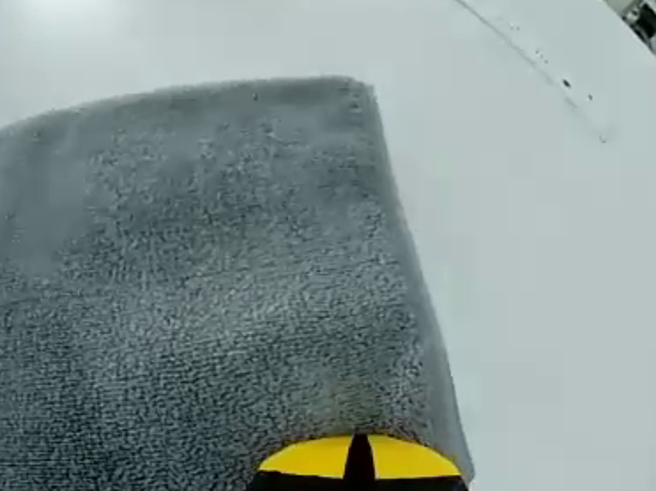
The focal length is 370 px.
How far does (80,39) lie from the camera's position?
0.154 m

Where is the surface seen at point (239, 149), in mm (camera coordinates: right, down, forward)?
(-34, -37, 137)

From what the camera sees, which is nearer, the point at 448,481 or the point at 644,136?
the point at 448,481

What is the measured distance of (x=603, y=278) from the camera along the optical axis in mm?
178

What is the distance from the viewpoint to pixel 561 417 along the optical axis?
0.453 ft

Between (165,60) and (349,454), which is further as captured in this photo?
(165,60)

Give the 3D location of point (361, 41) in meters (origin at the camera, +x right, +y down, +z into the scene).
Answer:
(0.018, -0.121, 0.197)

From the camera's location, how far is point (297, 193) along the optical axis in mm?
134

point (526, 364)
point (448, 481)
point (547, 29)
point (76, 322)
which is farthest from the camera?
point (547, 29)

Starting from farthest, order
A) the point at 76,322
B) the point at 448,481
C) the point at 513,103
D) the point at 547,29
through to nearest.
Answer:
1. the point at 547,29
2. the point at 513,103
3. the point at 76,322
4. the point at 448,481

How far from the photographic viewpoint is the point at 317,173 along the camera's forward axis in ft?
0.458

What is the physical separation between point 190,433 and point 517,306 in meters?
0.143

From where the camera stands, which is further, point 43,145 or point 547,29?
point 547,29

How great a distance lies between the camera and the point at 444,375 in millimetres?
121

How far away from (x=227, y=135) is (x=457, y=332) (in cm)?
12.1

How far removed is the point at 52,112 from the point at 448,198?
0.617 ft

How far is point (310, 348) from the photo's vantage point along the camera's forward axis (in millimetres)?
113

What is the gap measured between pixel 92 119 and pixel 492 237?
7.40 inches

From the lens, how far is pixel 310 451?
3.54 inches

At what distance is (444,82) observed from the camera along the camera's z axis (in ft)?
0.658

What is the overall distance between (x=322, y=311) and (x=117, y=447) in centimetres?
8.0

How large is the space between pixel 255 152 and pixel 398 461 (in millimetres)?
116

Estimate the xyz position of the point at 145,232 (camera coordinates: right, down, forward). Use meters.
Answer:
(-0.062, -0.005, 0.117)
